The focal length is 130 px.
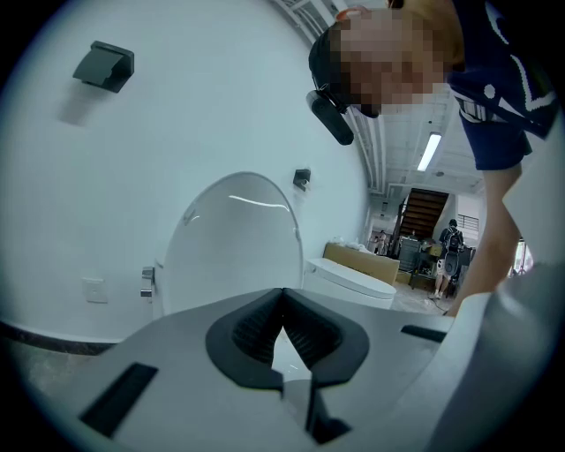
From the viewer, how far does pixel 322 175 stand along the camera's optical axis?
1271 mm

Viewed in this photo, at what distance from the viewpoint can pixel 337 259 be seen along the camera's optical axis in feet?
4.825

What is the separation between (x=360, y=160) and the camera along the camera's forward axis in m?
2.513

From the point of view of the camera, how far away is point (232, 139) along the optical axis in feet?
1.798

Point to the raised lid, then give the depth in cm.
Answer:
(234, 244), 28.3 cm

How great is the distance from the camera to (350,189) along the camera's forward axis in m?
2.116

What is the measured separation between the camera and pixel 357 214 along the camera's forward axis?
288.3 centimetres

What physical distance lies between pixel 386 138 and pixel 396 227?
11.958ft

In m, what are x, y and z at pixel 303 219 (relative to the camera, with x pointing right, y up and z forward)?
(0.168, 0.046, 1.121)

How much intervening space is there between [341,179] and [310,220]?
3.032 ft

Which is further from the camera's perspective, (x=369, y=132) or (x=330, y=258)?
(x=369, y=132)

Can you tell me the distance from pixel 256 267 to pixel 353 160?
8.262 ft

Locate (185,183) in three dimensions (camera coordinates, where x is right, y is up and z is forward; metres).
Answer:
(-0.381, 0.163, 0.442)

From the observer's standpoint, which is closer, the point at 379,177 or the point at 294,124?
the point at 294,124

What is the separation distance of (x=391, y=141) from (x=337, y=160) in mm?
1899

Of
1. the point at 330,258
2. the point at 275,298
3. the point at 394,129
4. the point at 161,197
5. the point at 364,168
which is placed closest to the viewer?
the point at 275,298

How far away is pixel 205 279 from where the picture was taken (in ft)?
0.745

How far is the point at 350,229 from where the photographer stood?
8.100 ft
